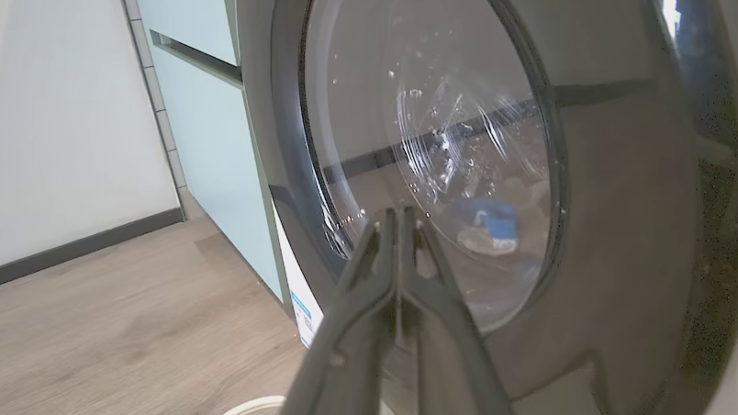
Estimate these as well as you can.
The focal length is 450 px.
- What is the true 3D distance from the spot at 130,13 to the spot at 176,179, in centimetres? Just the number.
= 42.4
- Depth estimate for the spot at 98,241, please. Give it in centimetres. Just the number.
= 113.7
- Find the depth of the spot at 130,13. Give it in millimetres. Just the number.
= 1036
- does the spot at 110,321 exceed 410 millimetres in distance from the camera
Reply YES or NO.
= YES
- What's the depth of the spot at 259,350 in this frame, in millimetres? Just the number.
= 807
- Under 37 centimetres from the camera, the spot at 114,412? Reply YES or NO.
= NO
